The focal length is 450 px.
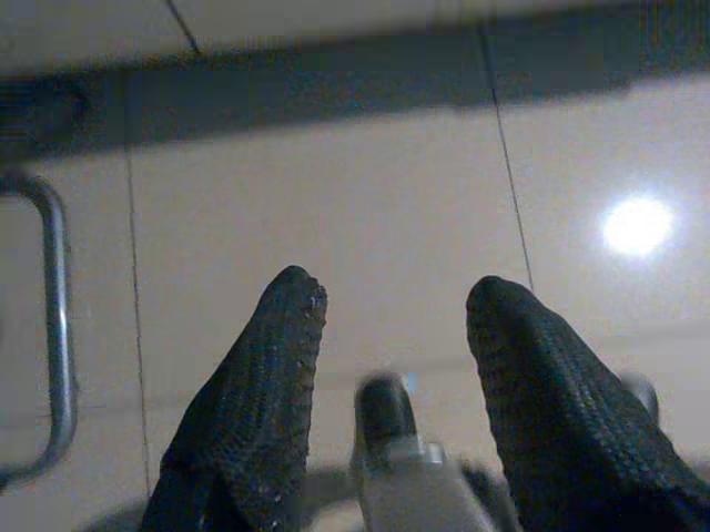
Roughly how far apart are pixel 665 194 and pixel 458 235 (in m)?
0.306

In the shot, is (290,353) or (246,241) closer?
(290,353)

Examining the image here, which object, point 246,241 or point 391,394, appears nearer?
point 391,394

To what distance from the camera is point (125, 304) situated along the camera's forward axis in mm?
638

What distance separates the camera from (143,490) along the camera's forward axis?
1.948 ft

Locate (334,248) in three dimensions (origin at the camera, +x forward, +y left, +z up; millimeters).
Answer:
(645, 36, 28)

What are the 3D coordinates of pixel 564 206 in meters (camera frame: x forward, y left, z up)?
(0.642, -0.295, 0.089)

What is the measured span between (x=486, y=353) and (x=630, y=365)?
63.4cm

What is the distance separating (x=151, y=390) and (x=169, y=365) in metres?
0.041

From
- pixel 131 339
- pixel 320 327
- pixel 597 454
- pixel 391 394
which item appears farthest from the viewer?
pixel 131 339

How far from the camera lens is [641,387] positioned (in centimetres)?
60.6

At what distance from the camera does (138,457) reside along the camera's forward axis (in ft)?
1.971

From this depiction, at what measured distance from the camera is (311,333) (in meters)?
0.086

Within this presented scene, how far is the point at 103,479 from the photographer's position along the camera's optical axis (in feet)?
1.955

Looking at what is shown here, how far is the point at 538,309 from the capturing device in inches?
3.15

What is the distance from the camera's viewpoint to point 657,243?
24.82 inches

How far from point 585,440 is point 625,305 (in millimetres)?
658

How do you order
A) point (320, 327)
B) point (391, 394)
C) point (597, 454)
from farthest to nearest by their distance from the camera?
point (391, 394), point (320, 327), point (597, 454)

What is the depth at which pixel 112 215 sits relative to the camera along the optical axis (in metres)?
0.667

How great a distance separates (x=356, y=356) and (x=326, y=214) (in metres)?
0.208

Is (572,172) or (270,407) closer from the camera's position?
(270,407)

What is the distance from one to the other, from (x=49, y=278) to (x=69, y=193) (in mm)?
142

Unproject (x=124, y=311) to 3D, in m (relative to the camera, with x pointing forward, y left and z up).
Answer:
(0.635, 0.335, -0.062)
